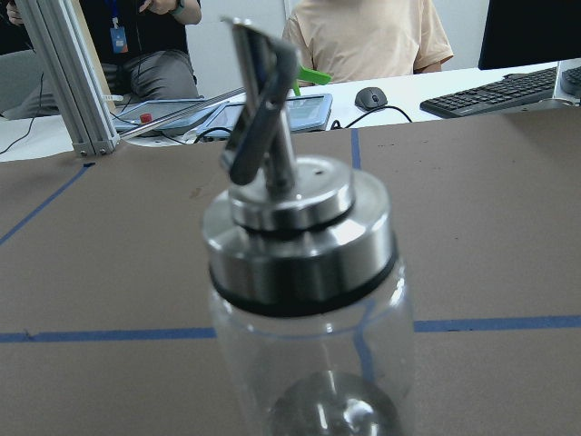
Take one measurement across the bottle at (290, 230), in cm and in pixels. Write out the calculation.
Physical size ≈ 4.9 cm
Endpoints: (205, 239), (389, 221)
Size in the image = √((389 − 205)² + (239 − 221)²) = 185 px
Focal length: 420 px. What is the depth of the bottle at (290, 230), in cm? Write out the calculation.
Depth = focal length × physical size ÷ size in the image = 420 × 4.9 ÷ 185 = 11.1 cm
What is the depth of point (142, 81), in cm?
151.6
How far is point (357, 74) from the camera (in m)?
1.353
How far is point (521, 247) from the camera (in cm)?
34.2
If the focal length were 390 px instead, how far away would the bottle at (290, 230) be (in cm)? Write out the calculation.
Depth = focal length × physical size ÷ size in the image = 390 × 4.9 ÷ 185 = 10.3 cm
